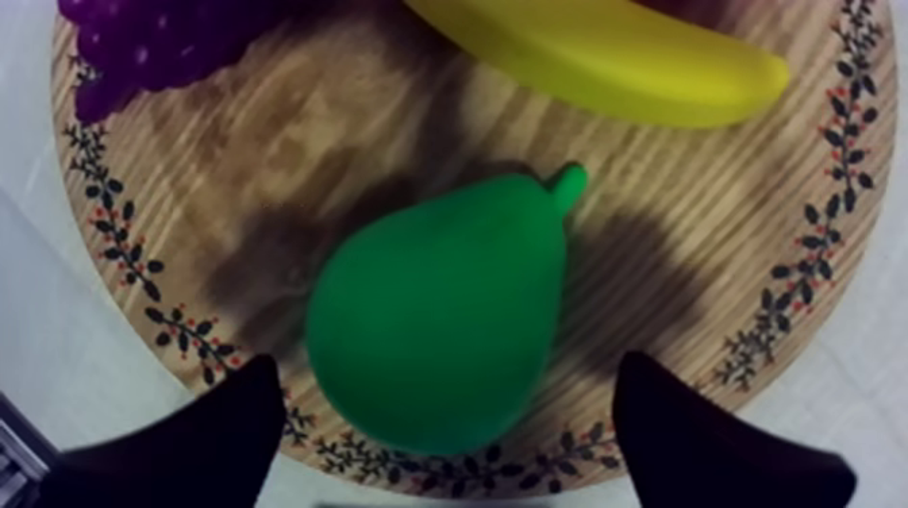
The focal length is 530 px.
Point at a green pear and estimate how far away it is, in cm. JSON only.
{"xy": [439, 331], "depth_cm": 11.7}
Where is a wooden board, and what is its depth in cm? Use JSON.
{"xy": [270, 147], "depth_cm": 15.5}
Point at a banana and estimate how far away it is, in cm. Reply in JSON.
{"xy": [608, 62], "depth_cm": 11.3}
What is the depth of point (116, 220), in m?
0.158
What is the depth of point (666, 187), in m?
0.155
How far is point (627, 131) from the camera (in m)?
0.151
